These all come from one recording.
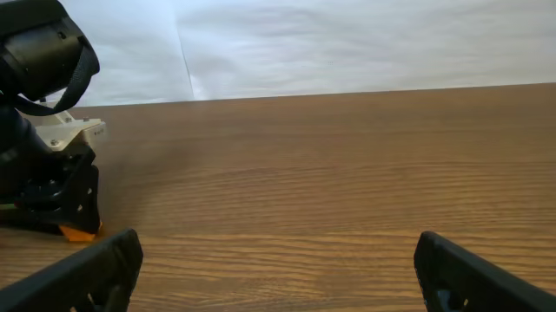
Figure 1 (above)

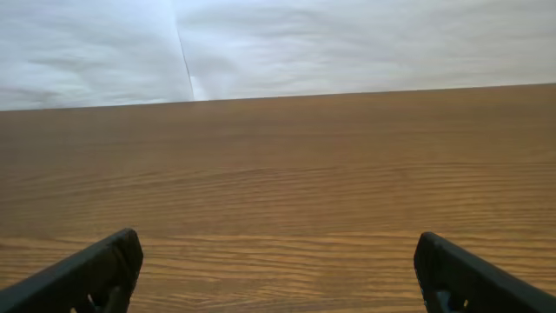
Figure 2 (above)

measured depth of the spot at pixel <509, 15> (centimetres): 52.3
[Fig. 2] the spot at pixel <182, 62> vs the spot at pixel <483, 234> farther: spot at pixel <182, 62>
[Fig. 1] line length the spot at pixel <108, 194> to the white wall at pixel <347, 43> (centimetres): 50.0
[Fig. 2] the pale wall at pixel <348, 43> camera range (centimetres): 56.5
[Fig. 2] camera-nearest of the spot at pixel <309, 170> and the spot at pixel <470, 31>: spot at pixel <309, 170>
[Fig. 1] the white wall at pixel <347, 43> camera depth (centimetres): 56.5
